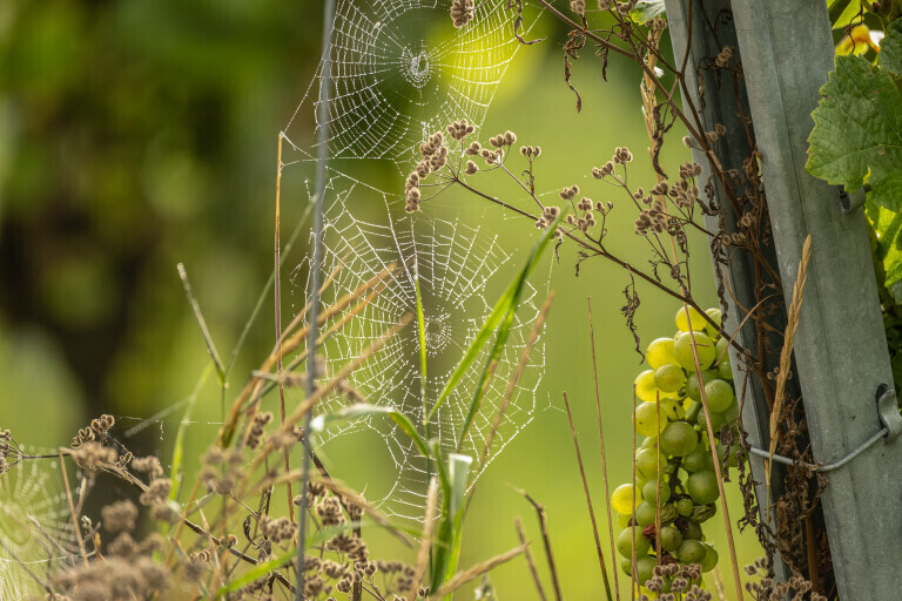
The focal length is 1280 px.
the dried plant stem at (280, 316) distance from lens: 0.640 m
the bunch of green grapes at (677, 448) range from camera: 0.681 m
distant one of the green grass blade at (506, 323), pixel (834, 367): pixel (834, 367)
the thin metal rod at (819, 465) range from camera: 0.617 m
